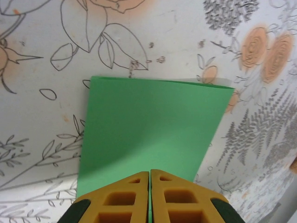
Measured in 3D, the distance from the sheet at column 153, row 125 to the surface at column 213, row 100 is 0.05 metres.
Weighing the surface at column 191, row 185 against the sheet at column 153, row 125 for camera distance, the nearer is the surface at column 191, row 185.
The range from the camera to the surface at column 112, row 88 is 0.08 metres.
